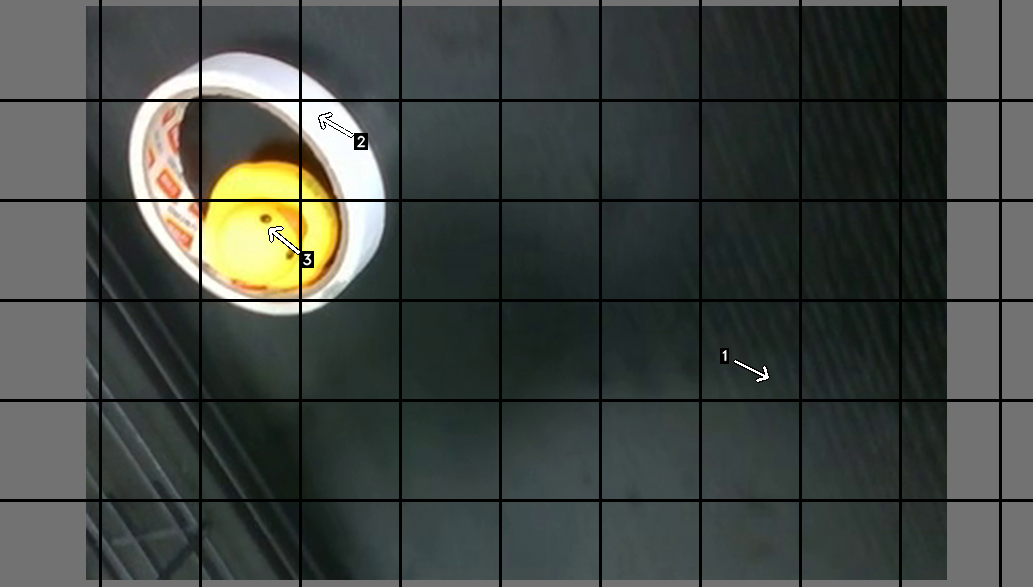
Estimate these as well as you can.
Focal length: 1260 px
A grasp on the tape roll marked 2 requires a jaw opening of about 0.09 m.
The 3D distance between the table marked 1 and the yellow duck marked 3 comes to 0.18 m.
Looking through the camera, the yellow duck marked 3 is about 0.43 m away.
